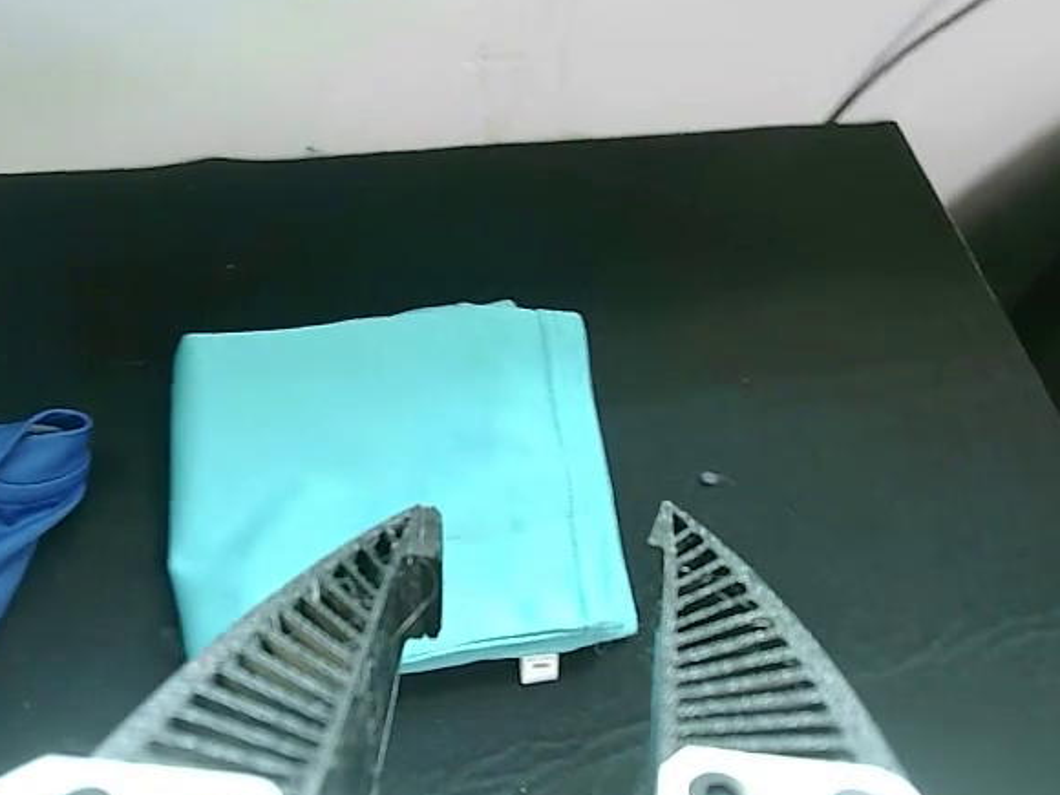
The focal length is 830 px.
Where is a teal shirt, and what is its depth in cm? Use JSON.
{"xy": [373, 450], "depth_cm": 33.8}
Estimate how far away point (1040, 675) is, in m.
0.35
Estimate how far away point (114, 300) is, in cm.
37.6
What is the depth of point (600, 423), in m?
0.38
